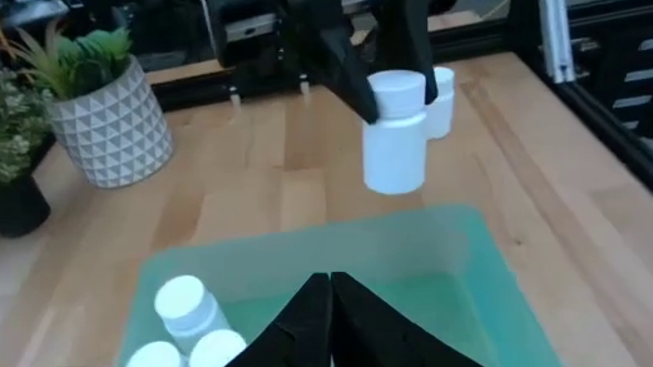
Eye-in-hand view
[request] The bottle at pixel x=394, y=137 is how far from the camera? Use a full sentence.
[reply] Judging by eye, the bottle at pixel x=394, y=137 is 25.2 cm from the camera.
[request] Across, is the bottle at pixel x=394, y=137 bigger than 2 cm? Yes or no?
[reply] Yes
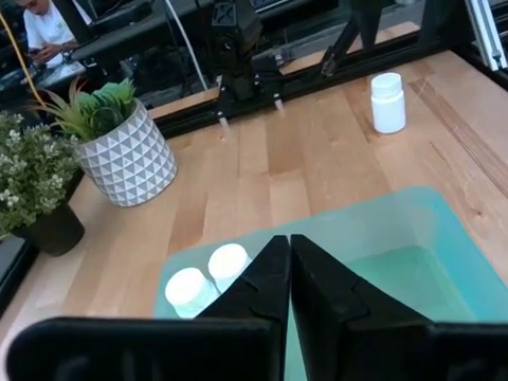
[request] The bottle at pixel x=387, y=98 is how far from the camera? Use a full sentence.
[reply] Judging by eye, the bottle at pixel x=387, y=98 is 44.2 cm from the camera.
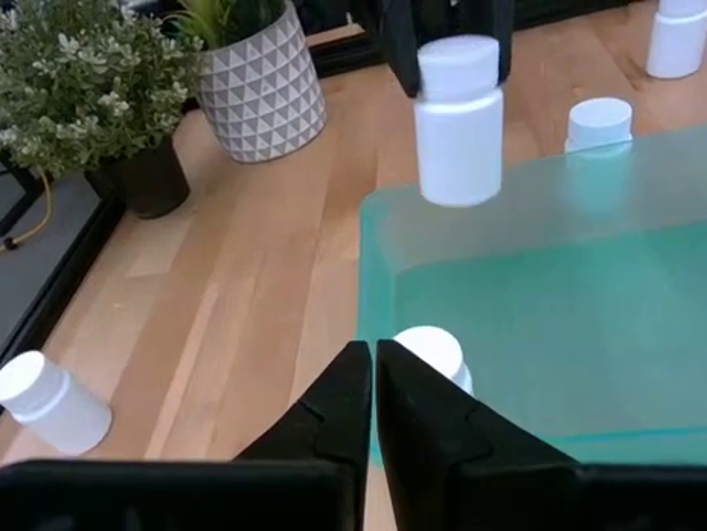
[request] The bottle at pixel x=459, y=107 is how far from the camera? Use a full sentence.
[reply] Judging by eye, the bottle at pixel x=459, y=107 is 21.8 cm from the camera.
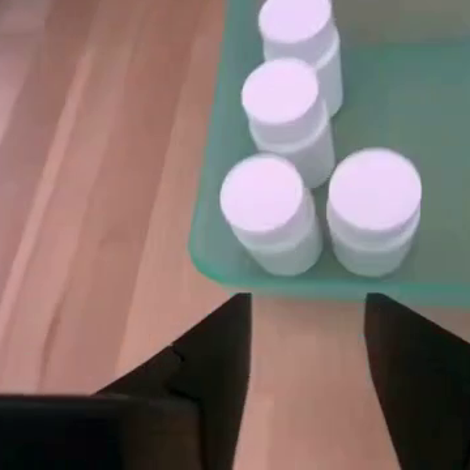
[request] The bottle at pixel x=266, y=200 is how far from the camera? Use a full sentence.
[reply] Judging by eye, the bottle at pixel x=266, y=200 is 17.5 cm from the camera.
